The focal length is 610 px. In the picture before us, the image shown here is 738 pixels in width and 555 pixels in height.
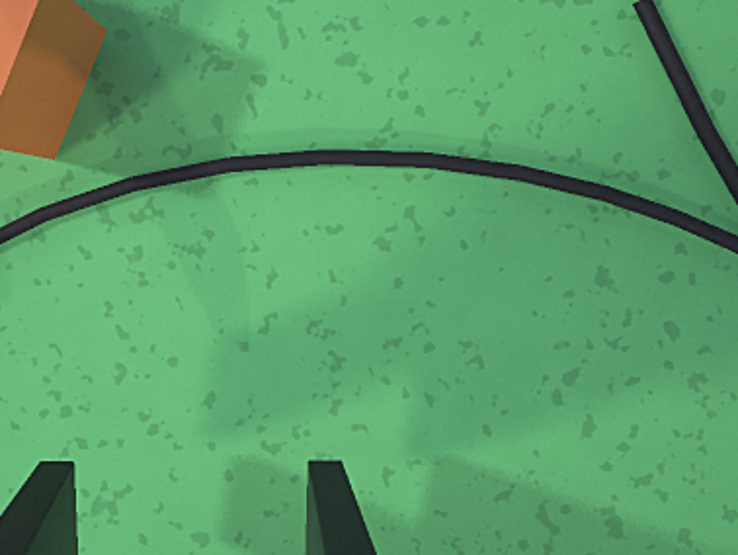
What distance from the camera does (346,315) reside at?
137 mm

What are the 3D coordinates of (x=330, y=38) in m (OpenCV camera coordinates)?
(-0.009, -0.052, 0.130)

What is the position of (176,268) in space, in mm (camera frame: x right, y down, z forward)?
(-43, -2, 132)

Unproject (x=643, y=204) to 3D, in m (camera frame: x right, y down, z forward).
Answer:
(0.055, -0.016, 0.137)

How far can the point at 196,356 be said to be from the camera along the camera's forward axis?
0.442 feet

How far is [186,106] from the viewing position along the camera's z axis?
129 millimetres

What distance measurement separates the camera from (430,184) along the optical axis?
0.446 feet

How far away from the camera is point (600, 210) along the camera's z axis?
14.0cm

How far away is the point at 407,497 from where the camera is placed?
143 millimetres

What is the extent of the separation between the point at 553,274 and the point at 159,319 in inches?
3.42

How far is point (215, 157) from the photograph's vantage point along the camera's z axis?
0.428ft

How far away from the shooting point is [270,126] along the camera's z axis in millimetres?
131

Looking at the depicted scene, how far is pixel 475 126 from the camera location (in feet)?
0.45

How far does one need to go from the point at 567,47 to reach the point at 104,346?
0.394 ft
